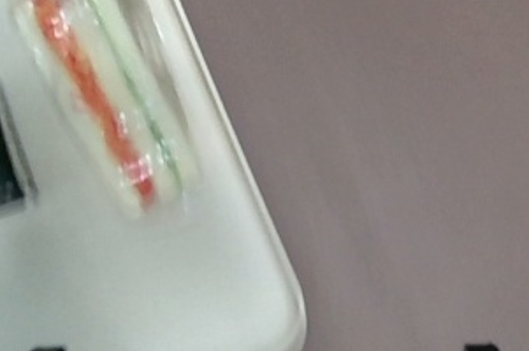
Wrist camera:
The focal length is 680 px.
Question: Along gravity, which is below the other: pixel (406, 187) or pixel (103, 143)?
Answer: pixel (406, 187)

